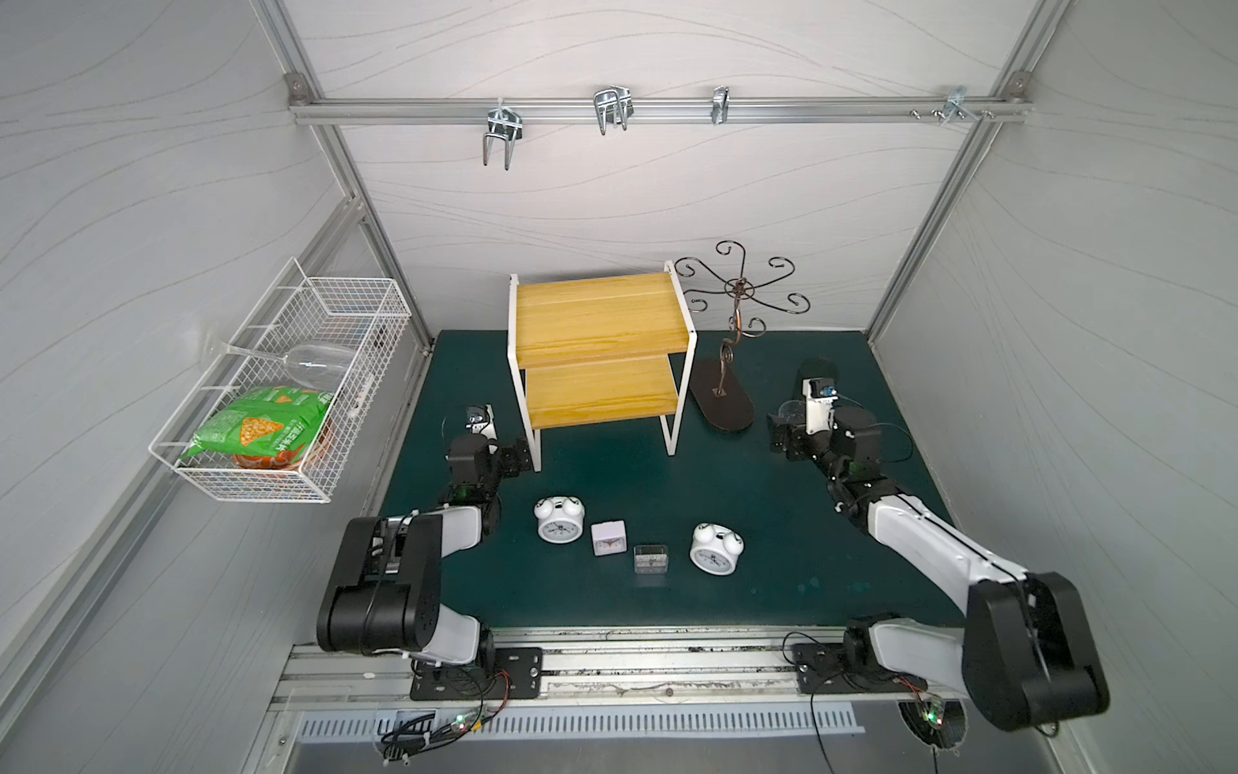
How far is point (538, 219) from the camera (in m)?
1.013
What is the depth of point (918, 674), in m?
0.571
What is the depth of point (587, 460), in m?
1.002
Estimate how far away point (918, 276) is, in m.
1.099
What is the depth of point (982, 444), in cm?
68.2
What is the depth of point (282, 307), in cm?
71.7
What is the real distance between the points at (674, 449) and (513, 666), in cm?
47.9
